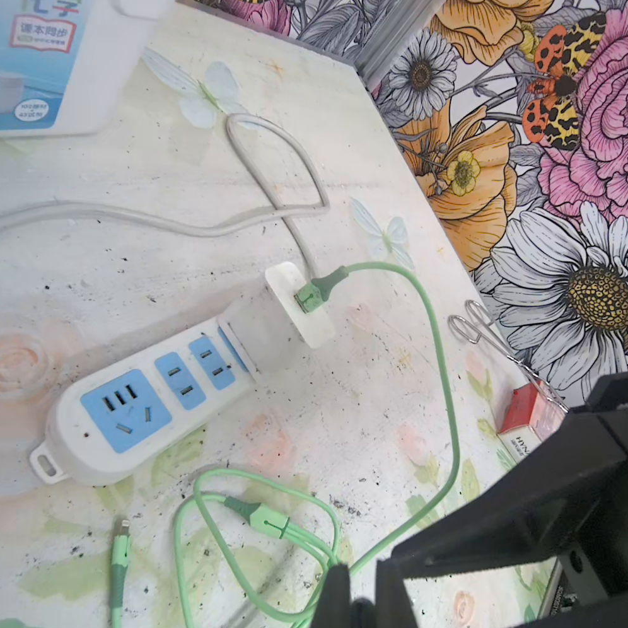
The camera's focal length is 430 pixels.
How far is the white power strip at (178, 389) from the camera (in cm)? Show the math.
Real span: about 5.4 cm
Edge pixels: (150, 346), (201, 424)
Span in the image = sqrt((201 - 150)^2 + (424 - 346)^2) = 93 px
Depth = focal length * real span / span in the image = 430 * 5.4 / 93 = 25.0 cm
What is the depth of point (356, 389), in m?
0.395
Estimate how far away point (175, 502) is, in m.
0.250
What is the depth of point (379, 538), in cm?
34.1
